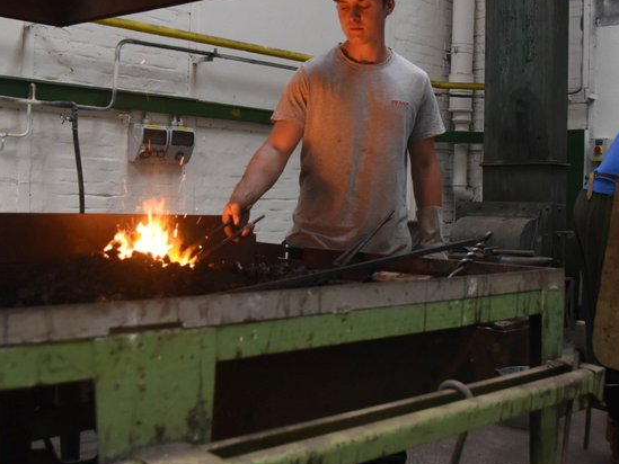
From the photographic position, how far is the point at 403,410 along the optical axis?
146 centimetres

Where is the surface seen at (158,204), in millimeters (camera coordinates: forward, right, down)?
(5273, -1039, -194)

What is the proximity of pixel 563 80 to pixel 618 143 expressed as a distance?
203 cm

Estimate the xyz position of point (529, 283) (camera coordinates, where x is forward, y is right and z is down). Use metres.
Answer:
(1.78, 0.53, 0.12)

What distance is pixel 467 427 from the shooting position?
1.51 m

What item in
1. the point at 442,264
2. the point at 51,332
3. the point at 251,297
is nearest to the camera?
the point at 51,332

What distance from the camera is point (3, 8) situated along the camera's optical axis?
2.84 meters

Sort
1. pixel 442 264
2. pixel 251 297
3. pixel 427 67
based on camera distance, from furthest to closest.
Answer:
pixel 427 67, pixel 442 264, pixel 251 297

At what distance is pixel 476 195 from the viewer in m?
7.27

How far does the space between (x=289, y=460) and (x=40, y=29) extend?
4.21m

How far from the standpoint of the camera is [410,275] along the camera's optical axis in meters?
2.05

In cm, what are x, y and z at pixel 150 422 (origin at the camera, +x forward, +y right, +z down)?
(115, -23, 28)

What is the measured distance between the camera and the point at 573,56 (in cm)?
667

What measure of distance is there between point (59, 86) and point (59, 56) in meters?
0.21

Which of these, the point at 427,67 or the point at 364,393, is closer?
the point at 364,393

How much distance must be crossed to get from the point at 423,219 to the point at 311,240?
411mm

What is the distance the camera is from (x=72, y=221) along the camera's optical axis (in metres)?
2.52

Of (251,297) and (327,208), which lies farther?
(327,208)

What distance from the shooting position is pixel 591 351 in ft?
9.97

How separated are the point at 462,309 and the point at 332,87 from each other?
1220 mm

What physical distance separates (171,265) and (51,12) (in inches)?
55.0

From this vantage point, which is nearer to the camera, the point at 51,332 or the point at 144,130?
the point at 51,332

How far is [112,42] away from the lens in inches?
199
